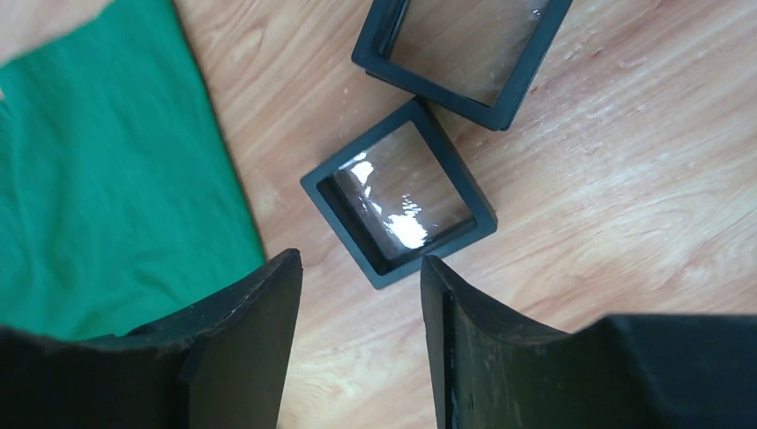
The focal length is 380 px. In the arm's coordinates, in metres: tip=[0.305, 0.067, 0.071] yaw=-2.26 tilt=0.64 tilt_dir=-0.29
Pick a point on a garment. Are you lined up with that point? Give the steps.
Garment: at (129, 236)
Where the gripper would land if lowered straight down: (394, 217)
Gap right in the image ≈ -0.178 m
Gap up in the image ≈ -0.025 m
Image right, in the arm's axes = (cos(yaw), sin(yaw)) = (cos(-2.26), sin(-2.26)) = (-0.636, -0.772)
Image up, in the arm's axes = (-sin(yaw), cos(yaw)) = (0.772, -0.636)
Move = gap right · image right + gap up · image up = -0.178 · (-0.636, -0.772) + (-0.025) · (0.772, -0.636) = (0.094, 0.153) m
Target = tip + move = (0.305, 0.067) + (0.094, 0.153) = (0.399, 0.220) m
Distance to move = √(0.094² + 0.153²) = 0.180 m
Lined up (within 0.02 m)? 0.180 ≥ 0.02, so no
